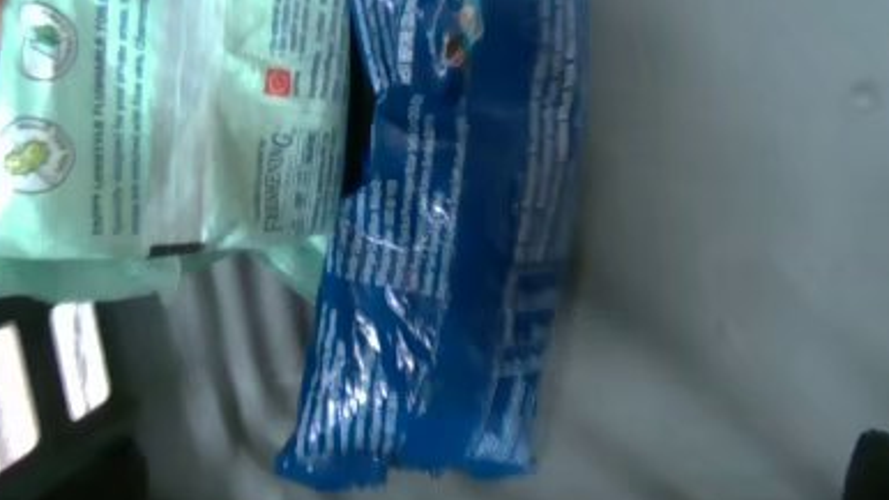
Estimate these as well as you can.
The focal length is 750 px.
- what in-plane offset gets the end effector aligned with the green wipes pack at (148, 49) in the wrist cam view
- The offset is 5.9 cm left and 4.0 cm up.
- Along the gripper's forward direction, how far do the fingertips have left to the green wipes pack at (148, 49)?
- 5.9 cm.
